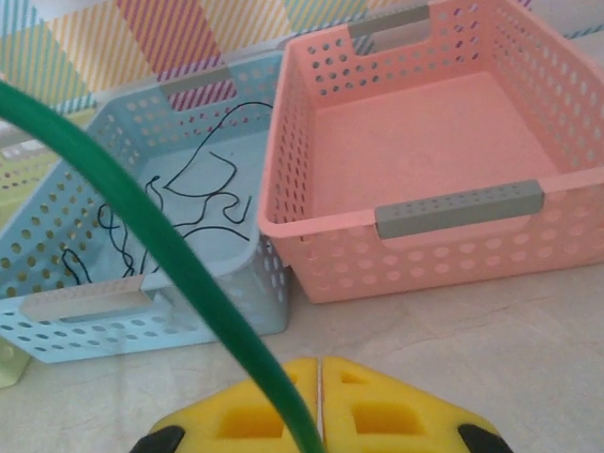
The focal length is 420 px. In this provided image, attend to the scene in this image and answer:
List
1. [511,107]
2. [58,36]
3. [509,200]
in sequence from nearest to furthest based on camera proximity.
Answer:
[509,200] < [511,107] < [58,36]

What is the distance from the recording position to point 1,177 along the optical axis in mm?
515

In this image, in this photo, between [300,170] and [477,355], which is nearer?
[477,355]

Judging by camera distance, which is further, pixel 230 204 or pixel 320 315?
pixel 230 204

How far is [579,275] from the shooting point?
247mm

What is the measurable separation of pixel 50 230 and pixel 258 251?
22.1 cm

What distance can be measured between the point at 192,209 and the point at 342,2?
0.276 metres

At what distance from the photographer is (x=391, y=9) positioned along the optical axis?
45.7cm

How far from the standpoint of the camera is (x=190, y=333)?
279mm

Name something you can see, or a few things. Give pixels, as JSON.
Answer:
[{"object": "green cable", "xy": [146, 220]}]

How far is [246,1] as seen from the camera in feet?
1.488

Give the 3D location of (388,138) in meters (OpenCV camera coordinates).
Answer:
(0.082, -0.084, 0.398)

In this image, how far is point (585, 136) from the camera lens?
26.4 centimetres

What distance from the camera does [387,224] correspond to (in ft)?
0.689

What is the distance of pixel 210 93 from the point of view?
0.452m

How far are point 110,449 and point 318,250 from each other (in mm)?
176

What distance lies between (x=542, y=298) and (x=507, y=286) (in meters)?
0.020

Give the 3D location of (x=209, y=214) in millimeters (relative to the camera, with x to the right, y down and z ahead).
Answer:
(-86, -11, 394)
